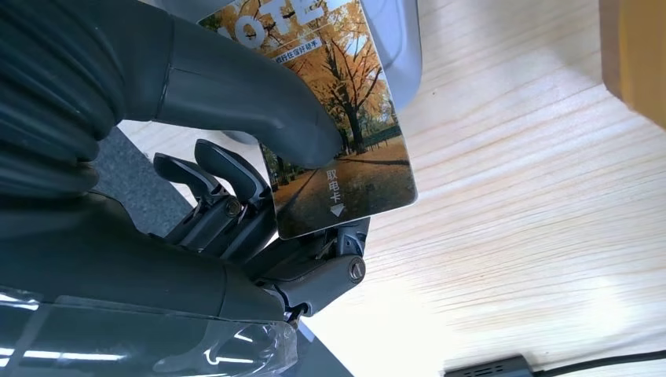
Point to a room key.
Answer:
(346, 150)

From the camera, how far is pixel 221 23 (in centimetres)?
12.4
